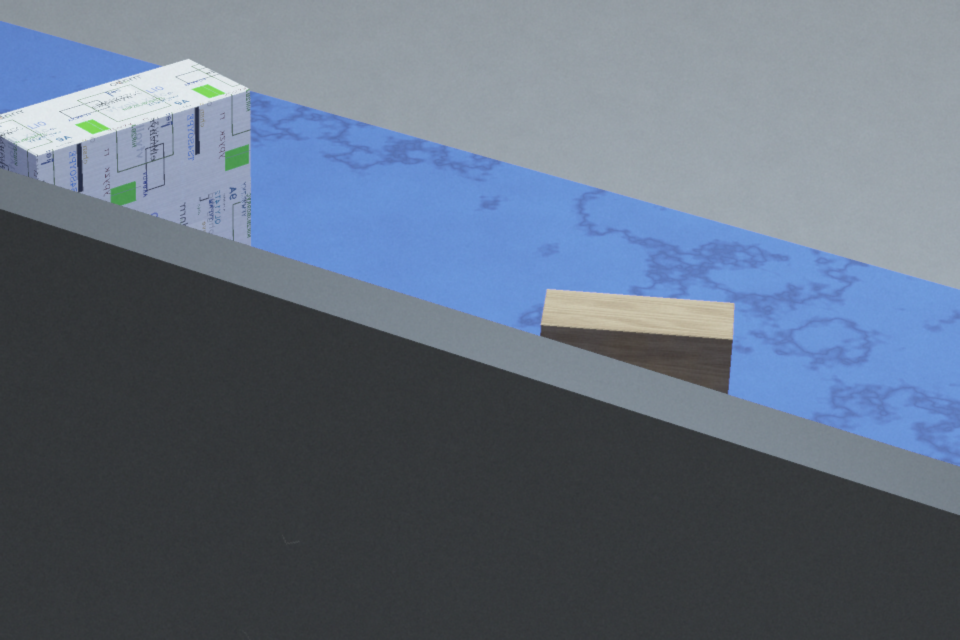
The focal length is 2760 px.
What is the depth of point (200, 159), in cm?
167.1
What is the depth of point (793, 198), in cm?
398.4
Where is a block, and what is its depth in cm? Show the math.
Position in the image: (647, 332)
Endpoints: (540, 332), (731, 348)
Apparent size = sqrt((731 - 540)^2 + (348 - 332)^2) = 192 px
Physical size: about 8.3 cm
Depth = focal length * physical size / apparent size = 2760 * 8.3 / 192 = 119.3 cm
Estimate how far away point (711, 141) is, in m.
4.154
